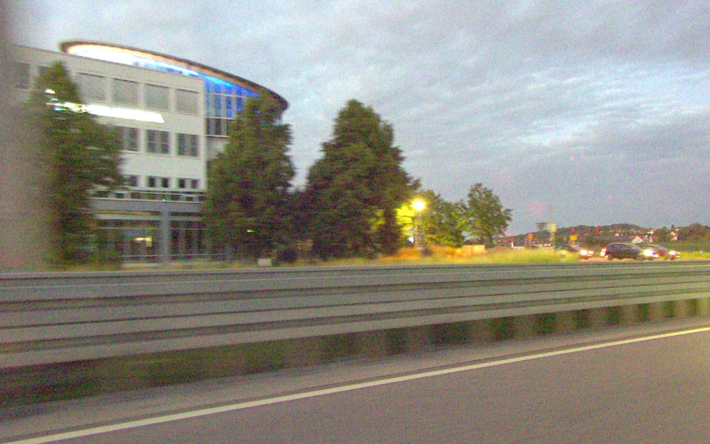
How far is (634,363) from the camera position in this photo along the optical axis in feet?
22.3

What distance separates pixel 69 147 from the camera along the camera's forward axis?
76.0 ft

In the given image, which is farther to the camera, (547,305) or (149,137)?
(149,137)

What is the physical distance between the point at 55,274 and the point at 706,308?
42.1ft

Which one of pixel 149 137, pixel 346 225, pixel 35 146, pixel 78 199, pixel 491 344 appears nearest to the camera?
pixel 35 146

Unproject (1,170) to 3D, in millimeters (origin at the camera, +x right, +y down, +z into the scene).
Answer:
(-3412, -485, 4774)

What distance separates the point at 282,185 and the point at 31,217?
30.1 meters

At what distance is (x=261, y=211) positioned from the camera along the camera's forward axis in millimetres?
34969

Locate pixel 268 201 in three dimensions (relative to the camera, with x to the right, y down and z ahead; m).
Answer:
(-5.76, -1.31, 34.38)

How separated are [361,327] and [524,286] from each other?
304 cm

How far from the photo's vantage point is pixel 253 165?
34309 mm

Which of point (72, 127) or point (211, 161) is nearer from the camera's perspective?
point (72, 127)

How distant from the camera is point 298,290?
18.5 ft

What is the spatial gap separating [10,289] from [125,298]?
0.93 m

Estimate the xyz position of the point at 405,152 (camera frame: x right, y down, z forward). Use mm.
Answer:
(3724, -5137, 40831)

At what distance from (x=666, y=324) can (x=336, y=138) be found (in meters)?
29.1

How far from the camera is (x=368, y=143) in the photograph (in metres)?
39.2

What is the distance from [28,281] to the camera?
425cm

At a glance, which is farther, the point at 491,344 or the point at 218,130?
the point at 218,130

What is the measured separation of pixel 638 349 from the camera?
765cm

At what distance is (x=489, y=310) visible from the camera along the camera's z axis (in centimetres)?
745

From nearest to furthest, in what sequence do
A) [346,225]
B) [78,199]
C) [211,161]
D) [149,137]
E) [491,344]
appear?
[491,344], [78,199], [346,225], [149,137], [211,161]

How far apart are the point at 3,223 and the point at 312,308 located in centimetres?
318
